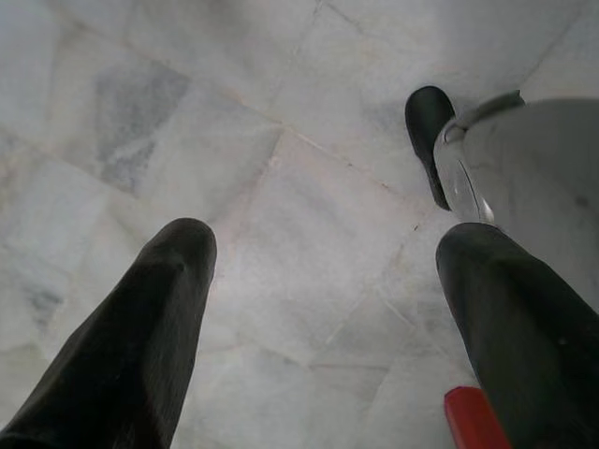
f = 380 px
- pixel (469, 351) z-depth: 3.6 inches
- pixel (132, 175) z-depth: 25.5 inches
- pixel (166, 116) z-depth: 24.0 inches
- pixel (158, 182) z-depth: 25.3 inches
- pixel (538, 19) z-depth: 19.3 inches
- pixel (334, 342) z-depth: 26.2 inches
